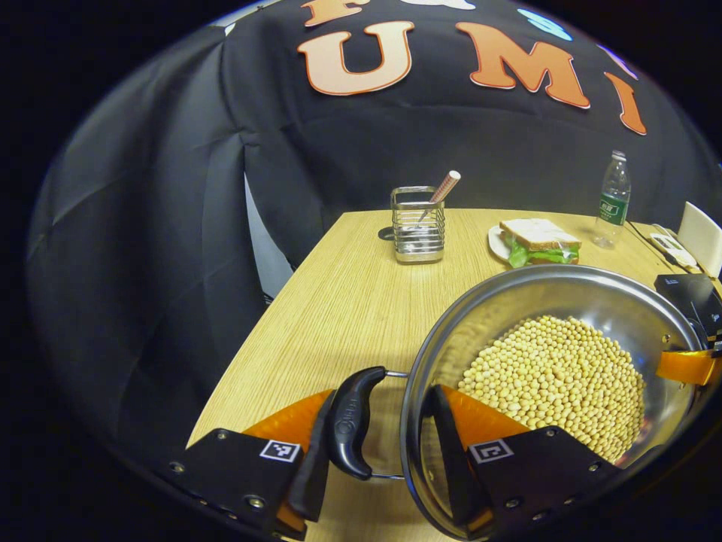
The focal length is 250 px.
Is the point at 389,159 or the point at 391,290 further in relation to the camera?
the point at 389,159

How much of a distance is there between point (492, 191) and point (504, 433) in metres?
0.664

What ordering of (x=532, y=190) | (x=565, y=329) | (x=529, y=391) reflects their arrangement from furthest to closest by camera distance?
(x=532, y=190)
(x=565, y=329)
(x=529, y=391)

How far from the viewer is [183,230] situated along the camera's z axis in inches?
18.44

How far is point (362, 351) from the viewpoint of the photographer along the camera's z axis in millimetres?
190

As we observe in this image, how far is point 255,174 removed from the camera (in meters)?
0.602

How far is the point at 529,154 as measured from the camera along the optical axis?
0.450m

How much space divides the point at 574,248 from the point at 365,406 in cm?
30.3

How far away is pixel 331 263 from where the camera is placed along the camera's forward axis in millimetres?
340

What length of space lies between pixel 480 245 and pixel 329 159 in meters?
0.535

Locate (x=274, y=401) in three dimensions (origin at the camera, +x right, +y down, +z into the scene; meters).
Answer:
(-0.069, 0.112, 0.151)

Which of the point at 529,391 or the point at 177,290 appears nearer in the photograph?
the point at 529,391

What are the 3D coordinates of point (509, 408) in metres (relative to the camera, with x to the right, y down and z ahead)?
(0.099, 0.107, 0.115)

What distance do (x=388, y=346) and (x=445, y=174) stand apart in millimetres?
567

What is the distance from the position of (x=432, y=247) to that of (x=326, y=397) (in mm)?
236

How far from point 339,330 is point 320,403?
0.106 m

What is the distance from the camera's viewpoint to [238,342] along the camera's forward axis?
609 millimetres

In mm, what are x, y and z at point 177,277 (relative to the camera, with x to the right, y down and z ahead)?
(-454, 15, 465)

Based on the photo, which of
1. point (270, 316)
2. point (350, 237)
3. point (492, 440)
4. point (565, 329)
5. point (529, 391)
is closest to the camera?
point (492, 440)

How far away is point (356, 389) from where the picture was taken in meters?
0.117

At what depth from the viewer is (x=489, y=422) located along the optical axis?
0.250 feet

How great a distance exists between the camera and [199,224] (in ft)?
1.651
